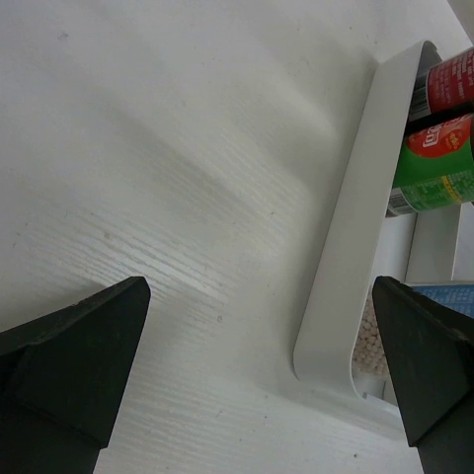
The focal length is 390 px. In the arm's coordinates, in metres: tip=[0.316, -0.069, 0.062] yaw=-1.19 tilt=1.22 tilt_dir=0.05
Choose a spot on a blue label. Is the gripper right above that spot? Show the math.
Blue label: at (463, 298)
Going straight down, the gripper lands at: (193, 293)
Gap right in the picture ~ 0.093 m
Gap up in the picture ~ -0.004 m
Picture right, in the arm's axes = (cos(yaw), sin(yaw)) = (cos(-1.19), sin(-1.19)) = (0.372, -0.928)
Picture up, in the arm's axes = (-sin(yaw), cos(yaw)) = (0.928, 0.372)
Move = gap right * picture right + gap up * picture up = 0.093 * (0.372, -0.928) + (-0.004) * (0.928, 0.372) = (0.031, -0.088) m
Target = tip + move = (0.316, -0.069) + (0.031, -0.088) = (0.347, -0.157) m
Distance to move = sqrt(0.031**2 + (-0.088)**2) = 0.093 m
Lined up (within 0.02 m)? 0.093 >= 0.02, so no
